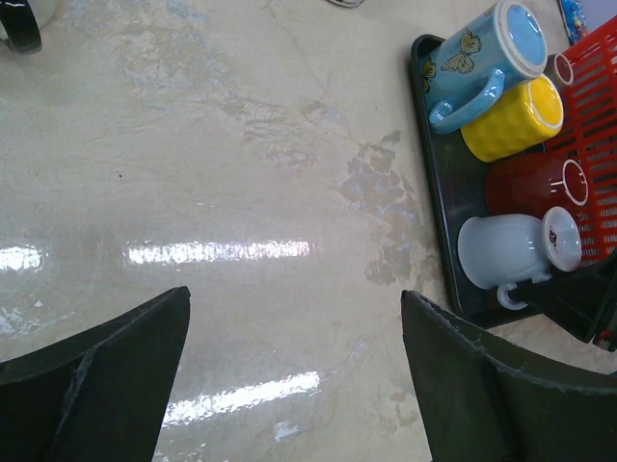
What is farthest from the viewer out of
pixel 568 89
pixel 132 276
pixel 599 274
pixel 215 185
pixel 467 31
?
pixel 568 89

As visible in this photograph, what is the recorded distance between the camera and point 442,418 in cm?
10.1

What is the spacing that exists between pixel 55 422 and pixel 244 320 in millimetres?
223

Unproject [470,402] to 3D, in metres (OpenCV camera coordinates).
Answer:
(0.035, 0.038, 0.084)

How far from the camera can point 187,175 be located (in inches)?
11.34

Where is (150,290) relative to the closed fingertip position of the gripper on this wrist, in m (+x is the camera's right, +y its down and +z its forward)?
(-0.106, 0.015, 0.113)

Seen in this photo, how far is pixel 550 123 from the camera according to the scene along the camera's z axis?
1.369 ft

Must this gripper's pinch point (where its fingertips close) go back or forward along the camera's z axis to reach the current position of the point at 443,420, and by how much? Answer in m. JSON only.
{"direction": "back", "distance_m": 0.048}

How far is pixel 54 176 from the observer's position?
0.799 ft

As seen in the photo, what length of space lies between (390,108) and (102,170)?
29.7 cm

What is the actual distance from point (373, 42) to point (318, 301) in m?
0.298

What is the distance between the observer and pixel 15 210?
230mm

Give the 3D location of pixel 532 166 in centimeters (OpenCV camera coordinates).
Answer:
(25.9, -8.0, 44.4)

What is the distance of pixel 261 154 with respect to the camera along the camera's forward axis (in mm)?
324

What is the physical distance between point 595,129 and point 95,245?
0.574 metres

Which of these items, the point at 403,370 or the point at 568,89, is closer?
the point at 403,370

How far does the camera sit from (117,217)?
0.258 m

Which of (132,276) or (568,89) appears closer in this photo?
(132,276)

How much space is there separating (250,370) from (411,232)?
0.707ft

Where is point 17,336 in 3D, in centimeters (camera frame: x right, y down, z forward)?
(-17.6, 6.1, 22.0)

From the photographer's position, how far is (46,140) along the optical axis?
0.245m

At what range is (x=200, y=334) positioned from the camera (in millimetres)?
272

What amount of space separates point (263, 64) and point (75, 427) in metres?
0.329

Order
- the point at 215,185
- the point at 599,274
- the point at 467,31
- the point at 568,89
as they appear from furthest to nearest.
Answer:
1. the point at 568,89
2. the point at 467,31
3. the point at 599,274
4. the point at 215,185

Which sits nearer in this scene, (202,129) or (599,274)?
(202,129)

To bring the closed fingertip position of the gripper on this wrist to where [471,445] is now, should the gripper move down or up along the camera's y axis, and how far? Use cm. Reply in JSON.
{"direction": "down", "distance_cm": 2.3}

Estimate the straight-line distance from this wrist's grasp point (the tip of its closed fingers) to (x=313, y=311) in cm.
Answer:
17.9
